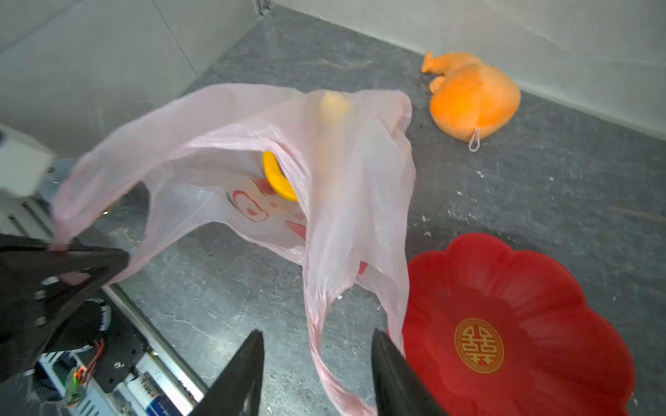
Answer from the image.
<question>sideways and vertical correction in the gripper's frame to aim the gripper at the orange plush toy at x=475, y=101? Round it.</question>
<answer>Right by 24 centimeters, then up by 6 centimeters.</answer>
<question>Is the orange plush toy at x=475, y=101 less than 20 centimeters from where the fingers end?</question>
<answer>No.</answer>
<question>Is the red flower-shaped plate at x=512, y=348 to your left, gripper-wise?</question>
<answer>No.</answer>
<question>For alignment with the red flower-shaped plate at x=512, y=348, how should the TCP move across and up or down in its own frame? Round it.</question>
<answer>Right by 26 centimeters, then down by 20 centimeters.</answer>
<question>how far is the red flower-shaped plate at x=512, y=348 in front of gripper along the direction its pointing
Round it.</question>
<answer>13 centimeters.</answer>
